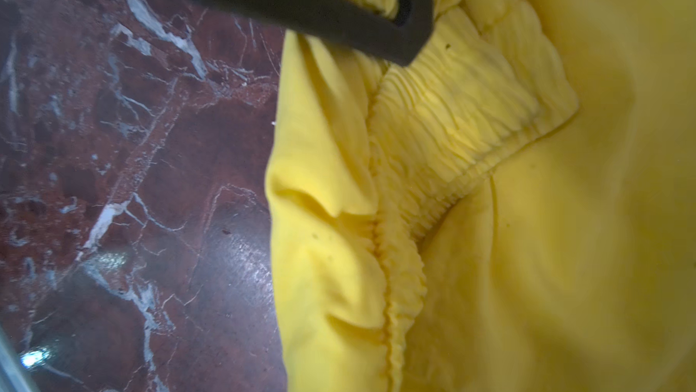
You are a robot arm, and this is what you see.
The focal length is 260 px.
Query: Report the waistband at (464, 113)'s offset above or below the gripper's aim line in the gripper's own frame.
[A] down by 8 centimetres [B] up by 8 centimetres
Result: [B] up by 8 centimetres
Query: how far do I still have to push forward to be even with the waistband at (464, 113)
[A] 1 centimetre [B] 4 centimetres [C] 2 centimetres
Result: [B] 4 centimetres
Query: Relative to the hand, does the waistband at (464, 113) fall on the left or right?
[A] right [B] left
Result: [A] right
